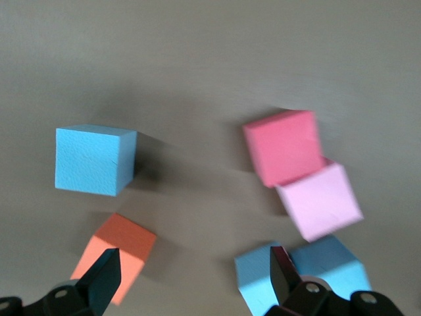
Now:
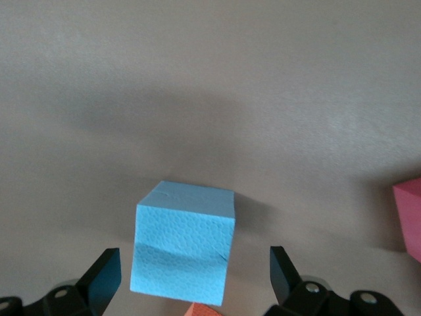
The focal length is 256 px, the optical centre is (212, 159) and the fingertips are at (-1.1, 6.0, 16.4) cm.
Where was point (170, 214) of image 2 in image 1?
[78, 134]
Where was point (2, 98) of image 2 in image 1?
out of view
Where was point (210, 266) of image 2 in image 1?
[105, 168]
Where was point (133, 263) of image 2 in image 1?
[56, 168]
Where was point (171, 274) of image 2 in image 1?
[81, 174]
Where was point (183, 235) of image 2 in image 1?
[87, 147]
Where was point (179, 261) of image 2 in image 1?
[86, 165]
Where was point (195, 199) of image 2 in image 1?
[101, 130]
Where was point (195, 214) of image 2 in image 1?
[94, 133]
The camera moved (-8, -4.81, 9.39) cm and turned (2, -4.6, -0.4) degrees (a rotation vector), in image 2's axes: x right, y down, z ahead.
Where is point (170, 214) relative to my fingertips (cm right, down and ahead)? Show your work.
Match in image 1: (78, 134)
Lens distortion: small
Without the rotation = (78, 134) rotated by (-2, 4.6, 0.4) degrees = (104, 143)
Parallax in y = 143 - 214 = -71 px
Pixels from centre = 143 - 159 = -16 px
Depth = (focal length · move down - pixels from centre · move ahead) / parallax = (256 · (-4.81) - (-16) · 9.39) / (-71) = (-1231.36 - (-150.24)) / (-71) = -1081.12 / (-71) = 15.2 cm
Right of the camera = (x - centre x) · depth / focal length = (170 - 212) · 15.2 / 256 = -2.5 cm
Down from the camera = (y - centre y) · depth / focal length = (214 - 159) · 15.2 / 256 = 3.3 cm
From the fingertips = (right, down, depth) - fingertips = (-2.5, 3.3, 15.2) - (-1.1, 6.0, 16.4) = (-1.4, -2.7, -1.2) cm
Between the fingers? no
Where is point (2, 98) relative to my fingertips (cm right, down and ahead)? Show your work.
Match in image 1: out of view, so can't triangulate
Depth by eye ≈ 20.9 cm
Right of the camera ≈ -17.3 cm
Down from the camera ≈ -5.0 cm
From the fingertips = (right, down, depth) - fingertips = (-17.3, -5.0, 20.9) - (-1.1, 6.0, 16.4) = (-16.2, -11.0, 4.5) cm
Between the fingers? no
